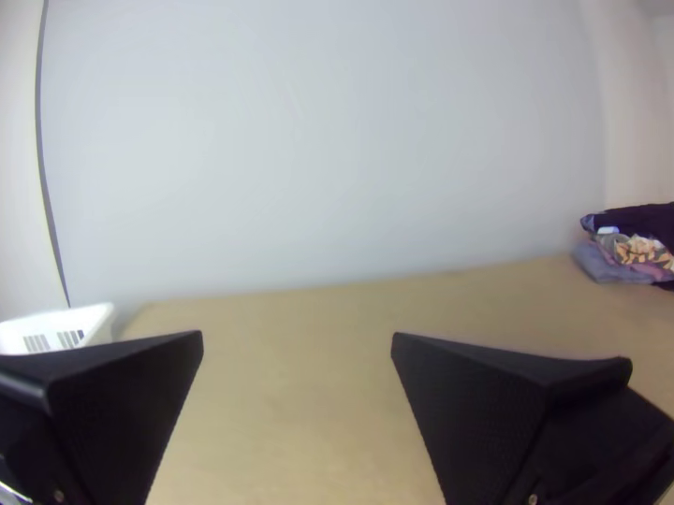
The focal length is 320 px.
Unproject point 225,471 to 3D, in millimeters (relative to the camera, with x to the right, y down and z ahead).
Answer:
(-86, 182, 210)

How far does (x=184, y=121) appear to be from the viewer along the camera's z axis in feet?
2.157

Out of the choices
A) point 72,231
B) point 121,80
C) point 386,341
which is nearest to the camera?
point 386,341

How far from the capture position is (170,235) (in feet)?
2.368

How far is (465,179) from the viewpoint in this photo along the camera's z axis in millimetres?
786

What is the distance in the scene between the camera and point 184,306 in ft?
1.723

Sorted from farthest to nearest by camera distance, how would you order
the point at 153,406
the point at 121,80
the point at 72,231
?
the point at 72,231 > the point at 121,80 > the point at 153,406

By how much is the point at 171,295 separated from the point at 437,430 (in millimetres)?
822

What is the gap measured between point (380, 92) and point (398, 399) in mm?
667

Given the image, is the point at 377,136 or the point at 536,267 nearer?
the point at 536,267

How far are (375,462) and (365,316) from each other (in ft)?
0.858

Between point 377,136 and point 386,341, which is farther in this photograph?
point 377,136

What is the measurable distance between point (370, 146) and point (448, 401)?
0.722 meters

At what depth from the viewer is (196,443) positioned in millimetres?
237

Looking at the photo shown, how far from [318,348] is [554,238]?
89.8 cm

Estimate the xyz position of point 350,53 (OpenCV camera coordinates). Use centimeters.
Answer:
(4.6, -47.3, 66.6)

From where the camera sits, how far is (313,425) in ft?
0.886

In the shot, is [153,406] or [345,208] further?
[345,208]

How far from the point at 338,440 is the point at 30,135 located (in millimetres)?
1076

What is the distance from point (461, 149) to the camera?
30.06 inches

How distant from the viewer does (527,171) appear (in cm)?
80.6

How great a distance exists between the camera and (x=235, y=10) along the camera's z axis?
59.5cm

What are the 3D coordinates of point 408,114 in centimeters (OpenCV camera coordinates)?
(18.1, -33.4, 72.4)
